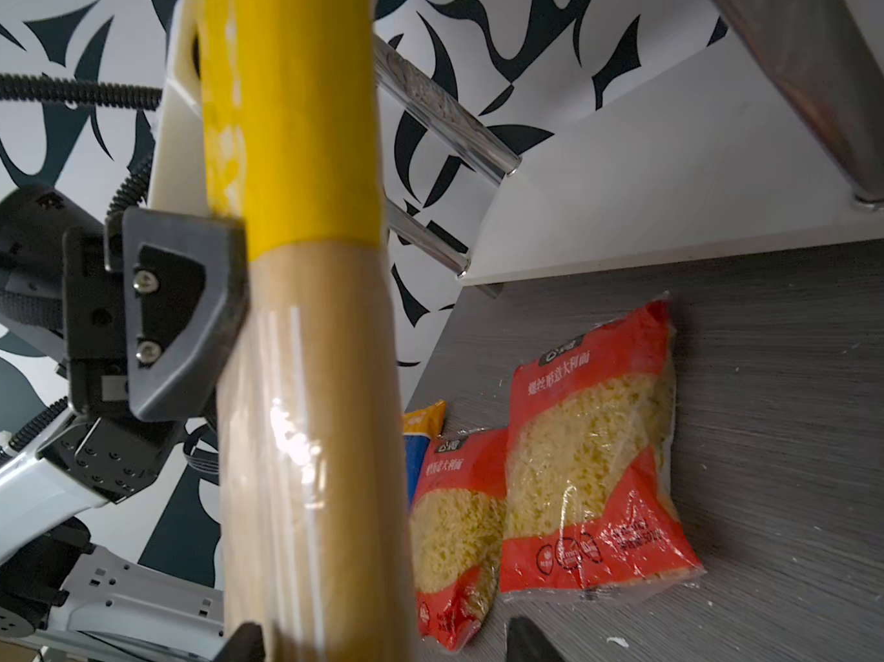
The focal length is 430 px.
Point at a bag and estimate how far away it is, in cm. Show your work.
Position in the image: (593, 526)
Endpoints: (573, 339), (602, 589)
Apparent size = sqrt((602 - 573)^2 + (589 - 339)^2) = 252 px
Actual size ≈ 19.5 cm
Distance from the camera = focal length * actual size / apparent size = 430 * 19.5 / 252 = 33.3 cm
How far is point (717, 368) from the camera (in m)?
0.321
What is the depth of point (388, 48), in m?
0.572
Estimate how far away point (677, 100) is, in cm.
38.8
